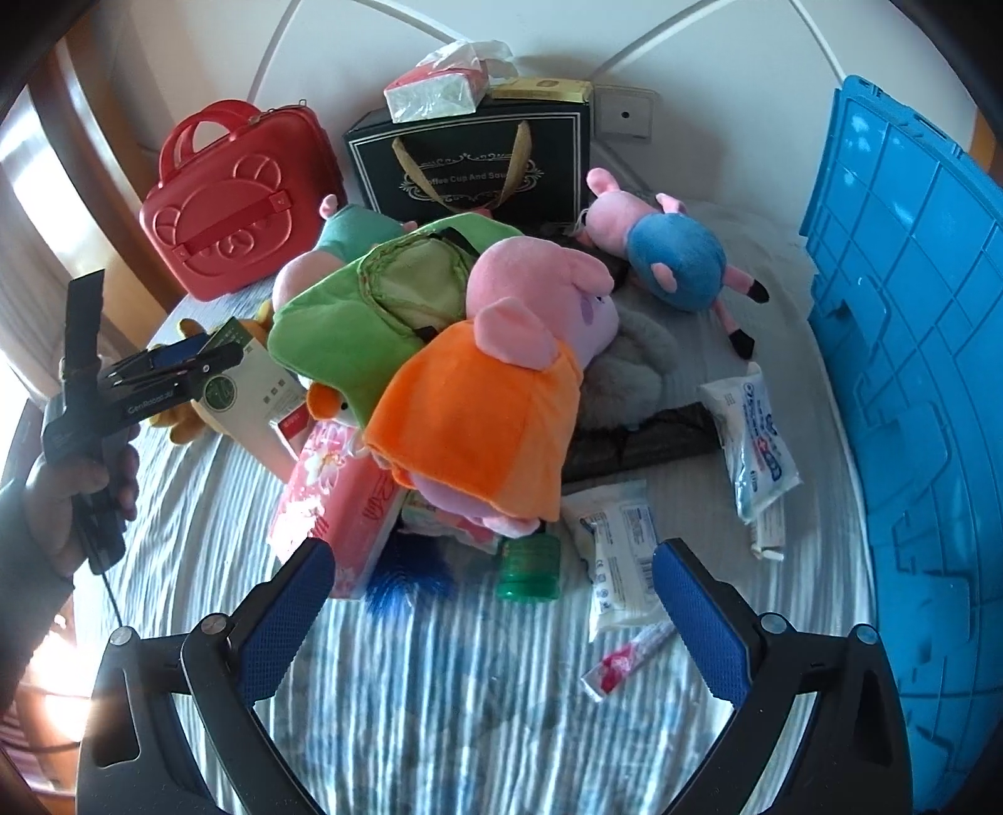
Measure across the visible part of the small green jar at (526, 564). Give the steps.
Physical size ≈ 3.7 cm
Opposite edges: (499, 564), (560, 565)
Size in pixels = sqrt((560 - 499)^2 + (565 - 564)^2) = 61 px
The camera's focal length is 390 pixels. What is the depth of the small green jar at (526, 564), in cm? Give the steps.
Depth = focal length * physical size / size in pixels = 390 * 3.7 / 61 = 23.7 cm
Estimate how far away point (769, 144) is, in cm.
32.9
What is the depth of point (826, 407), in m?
0.296
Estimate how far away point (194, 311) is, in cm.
42.3
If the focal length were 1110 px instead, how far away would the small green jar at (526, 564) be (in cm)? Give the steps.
Depth = focal length * physical size / size in pixels = 1110 * 3.7 / 61 = 67.3 cm
